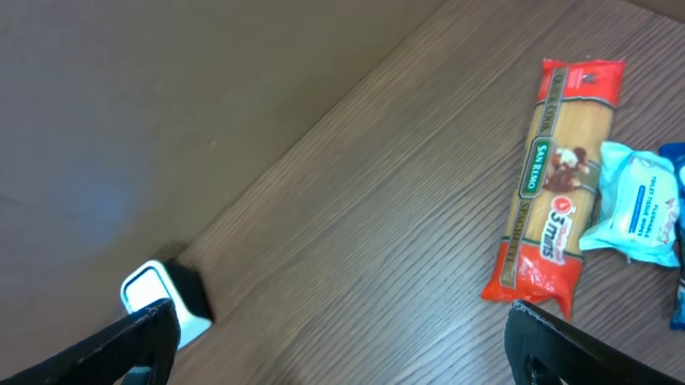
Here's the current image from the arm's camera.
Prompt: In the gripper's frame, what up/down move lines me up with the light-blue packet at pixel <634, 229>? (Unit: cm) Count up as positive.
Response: -10.0

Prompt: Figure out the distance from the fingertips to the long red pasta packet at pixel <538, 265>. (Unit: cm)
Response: 33.3

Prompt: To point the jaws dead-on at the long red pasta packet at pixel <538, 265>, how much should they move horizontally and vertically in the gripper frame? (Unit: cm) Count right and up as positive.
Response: [+20.3, -14.6]

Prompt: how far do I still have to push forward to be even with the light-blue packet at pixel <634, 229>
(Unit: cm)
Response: 21.7

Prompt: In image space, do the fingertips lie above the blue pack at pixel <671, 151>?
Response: no

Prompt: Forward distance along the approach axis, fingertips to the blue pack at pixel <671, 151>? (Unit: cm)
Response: 27.1

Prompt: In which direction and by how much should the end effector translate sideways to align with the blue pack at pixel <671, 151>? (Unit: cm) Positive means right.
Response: +34.1

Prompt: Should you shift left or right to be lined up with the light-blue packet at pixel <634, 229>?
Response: right

